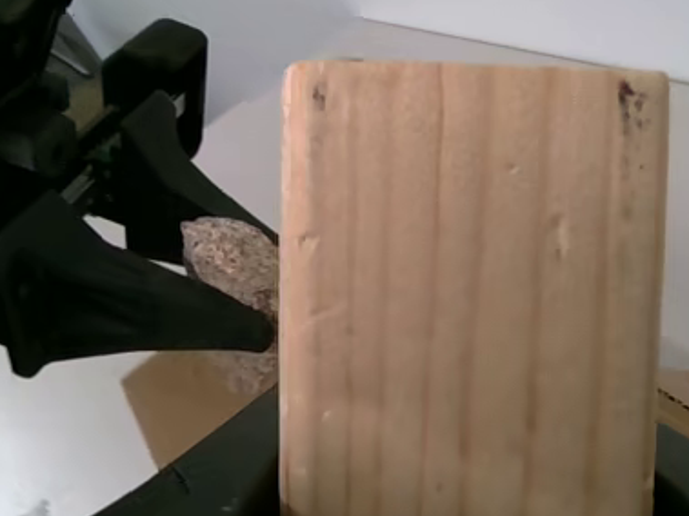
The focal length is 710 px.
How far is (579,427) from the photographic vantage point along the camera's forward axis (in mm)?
69

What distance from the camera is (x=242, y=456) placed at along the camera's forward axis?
7.7 cm

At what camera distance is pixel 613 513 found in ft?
0.224

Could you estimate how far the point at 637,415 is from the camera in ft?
0.224

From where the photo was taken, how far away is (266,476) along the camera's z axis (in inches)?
2.94

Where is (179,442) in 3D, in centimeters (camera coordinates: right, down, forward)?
(-7.7, 8.6, 33.1)

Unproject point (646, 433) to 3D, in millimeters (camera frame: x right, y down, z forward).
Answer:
(30, 17, 68)

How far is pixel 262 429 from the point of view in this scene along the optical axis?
86 mm

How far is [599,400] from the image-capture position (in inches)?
2.73

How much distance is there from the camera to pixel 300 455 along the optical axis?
7.5cm

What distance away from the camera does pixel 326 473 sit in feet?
0.246
